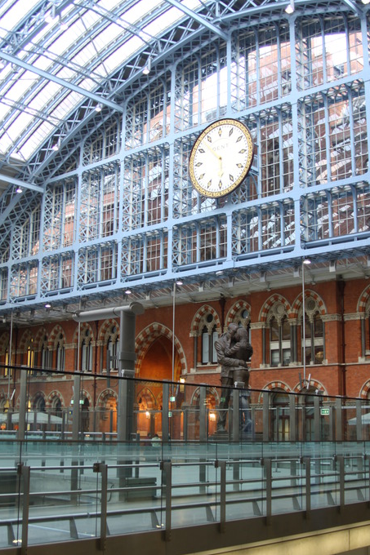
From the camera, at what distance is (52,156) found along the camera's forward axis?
159 feet

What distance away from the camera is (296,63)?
37.0 meters

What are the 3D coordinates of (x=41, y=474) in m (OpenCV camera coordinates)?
(-1.47, 2.01, 7.71)

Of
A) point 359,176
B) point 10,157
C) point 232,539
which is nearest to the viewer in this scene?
point 232,539

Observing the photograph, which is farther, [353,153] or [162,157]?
[162,157]

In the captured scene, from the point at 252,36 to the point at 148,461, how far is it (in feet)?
113

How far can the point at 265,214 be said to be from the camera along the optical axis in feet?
123

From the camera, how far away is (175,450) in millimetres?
9518

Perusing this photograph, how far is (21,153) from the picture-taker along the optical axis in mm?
48781

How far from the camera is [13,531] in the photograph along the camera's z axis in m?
7.27

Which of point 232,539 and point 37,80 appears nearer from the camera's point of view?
point 232,539

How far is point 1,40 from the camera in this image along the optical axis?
3990cm

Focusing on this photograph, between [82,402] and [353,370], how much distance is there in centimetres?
2777

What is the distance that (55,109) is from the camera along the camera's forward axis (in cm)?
4699

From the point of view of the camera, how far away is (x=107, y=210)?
4636 centimetres

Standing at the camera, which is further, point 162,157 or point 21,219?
point 21,219

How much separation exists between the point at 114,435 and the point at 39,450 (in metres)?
1.77

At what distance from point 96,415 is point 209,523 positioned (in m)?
1.94

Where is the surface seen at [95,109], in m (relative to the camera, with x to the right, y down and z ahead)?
(-5.24, -9.79, 44.56)

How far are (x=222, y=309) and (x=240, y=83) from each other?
1212 centimetres

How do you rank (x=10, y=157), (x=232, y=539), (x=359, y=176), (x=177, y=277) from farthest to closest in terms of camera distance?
(x=10, y=157), (x=177, y=277), (x=359, y=176), (x=232, y=539)

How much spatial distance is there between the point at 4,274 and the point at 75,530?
46508 millimetres

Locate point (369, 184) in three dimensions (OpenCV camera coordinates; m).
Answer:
(8.04, -4.04, 33.02)
